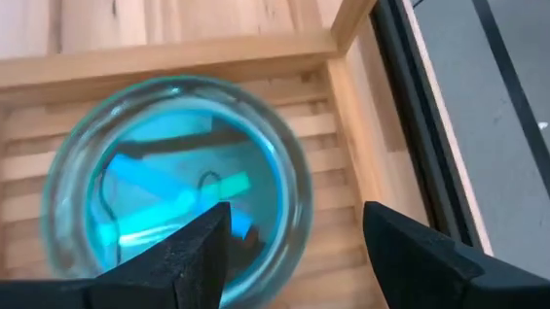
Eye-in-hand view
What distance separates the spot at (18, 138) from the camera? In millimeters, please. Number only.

203

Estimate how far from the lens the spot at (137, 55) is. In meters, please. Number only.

0.206

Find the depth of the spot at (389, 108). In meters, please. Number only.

0.244

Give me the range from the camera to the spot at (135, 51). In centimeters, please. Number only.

20.7

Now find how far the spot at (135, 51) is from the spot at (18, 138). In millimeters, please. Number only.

95

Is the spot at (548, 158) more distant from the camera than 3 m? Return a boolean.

false

